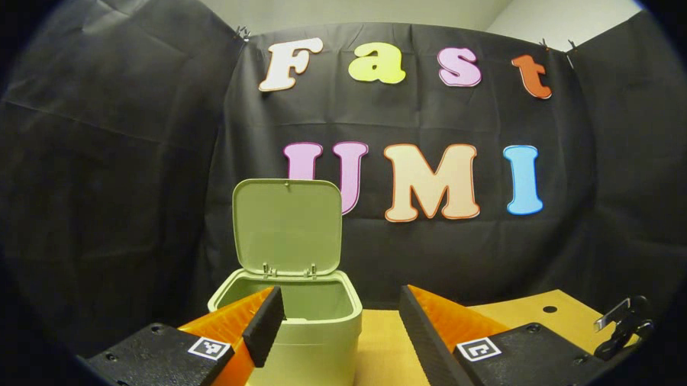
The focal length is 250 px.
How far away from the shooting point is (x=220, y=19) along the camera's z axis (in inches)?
26.44

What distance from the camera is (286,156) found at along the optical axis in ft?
2.745

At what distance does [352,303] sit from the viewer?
0.967ft

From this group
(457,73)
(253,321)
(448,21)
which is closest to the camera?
(253,321)

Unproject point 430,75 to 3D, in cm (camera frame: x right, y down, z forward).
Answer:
(32.8, -49.8, 76.8)

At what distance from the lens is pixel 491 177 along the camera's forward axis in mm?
718

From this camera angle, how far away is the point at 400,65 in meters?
0.787

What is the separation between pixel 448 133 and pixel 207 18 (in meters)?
1.083

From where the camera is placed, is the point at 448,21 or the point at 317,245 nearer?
the point at 317,245

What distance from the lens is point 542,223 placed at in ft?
2.133

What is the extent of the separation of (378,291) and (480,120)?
2.574 feet

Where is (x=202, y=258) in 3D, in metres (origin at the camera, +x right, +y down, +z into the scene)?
(-0.560, 0.307, 0.814)

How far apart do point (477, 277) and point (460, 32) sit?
1.146 m

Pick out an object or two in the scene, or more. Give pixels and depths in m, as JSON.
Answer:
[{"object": "bin lid", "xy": [286, 226], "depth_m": 0.384}]

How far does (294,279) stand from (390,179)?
511mm

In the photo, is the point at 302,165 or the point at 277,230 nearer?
the point at 277,230

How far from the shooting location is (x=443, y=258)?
739 millimetres

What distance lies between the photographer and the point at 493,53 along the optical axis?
715 millimetres
